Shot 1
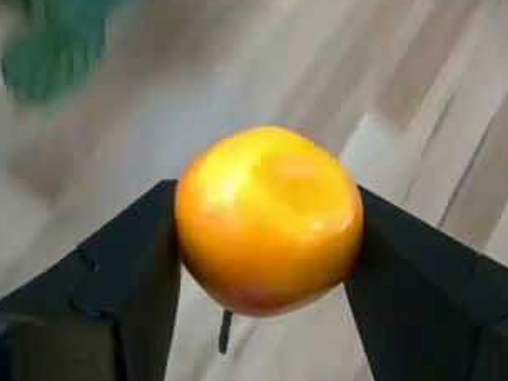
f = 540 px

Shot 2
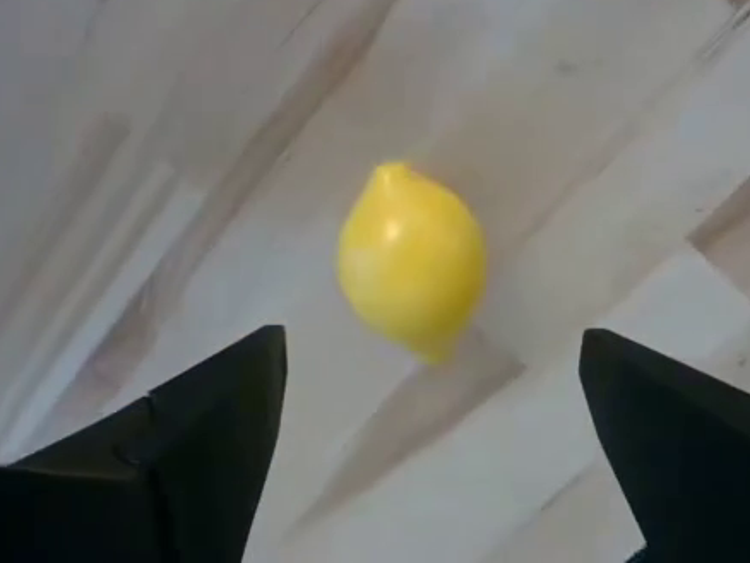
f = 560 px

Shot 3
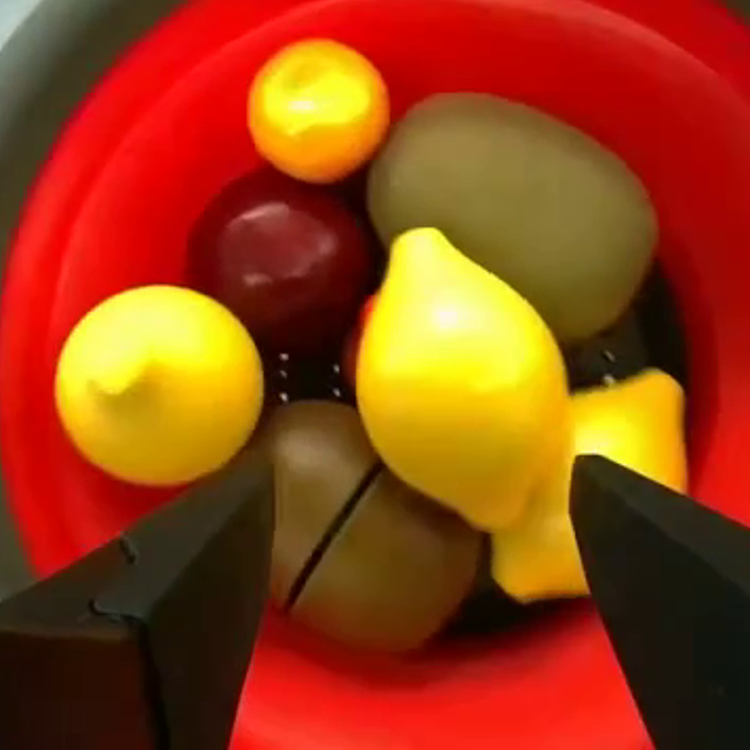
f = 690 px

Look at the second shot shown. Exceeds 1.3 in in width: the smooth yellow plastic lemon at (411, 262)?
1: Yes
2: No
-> 1
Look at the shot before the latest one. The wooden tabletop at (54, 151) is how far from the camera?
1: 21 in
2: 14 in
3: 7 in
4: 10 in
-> 3
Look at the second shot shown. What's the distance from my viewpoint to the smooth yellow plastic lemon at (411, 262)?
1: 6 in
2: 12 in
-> 1
